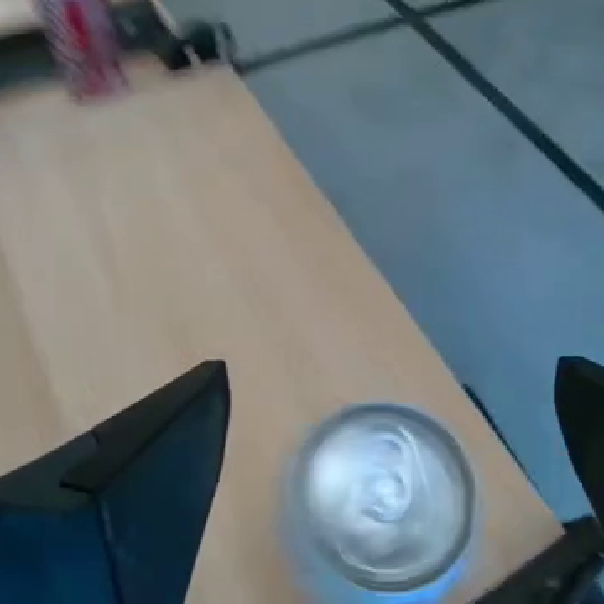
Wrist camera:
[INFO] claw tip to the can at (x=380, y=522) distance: 6 cm
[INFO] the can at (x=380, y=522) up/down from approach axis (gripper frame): down by 5 cm
